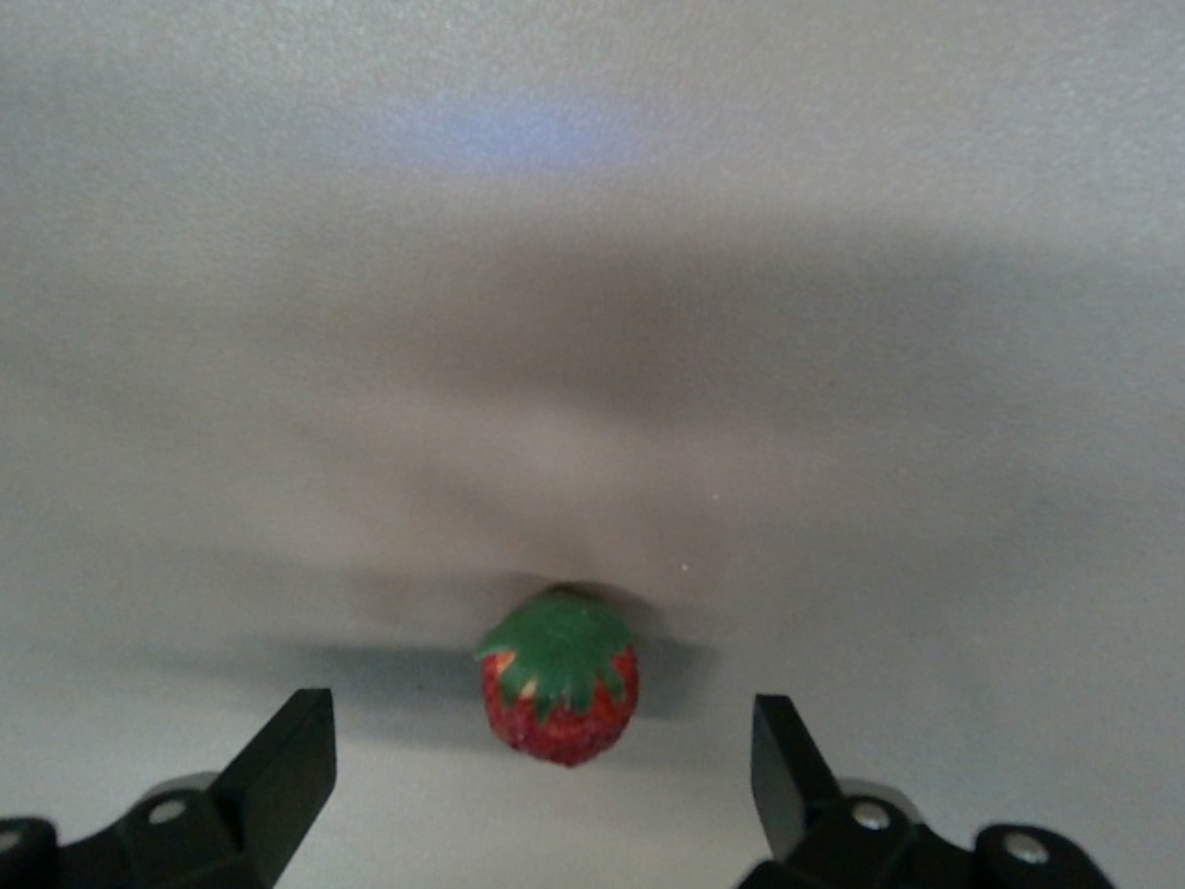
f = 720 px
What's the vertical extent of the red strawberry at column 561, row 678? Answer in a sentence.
Its top is 25mm up.
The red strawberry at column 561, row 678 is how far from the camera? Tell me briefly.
Around 132mm.
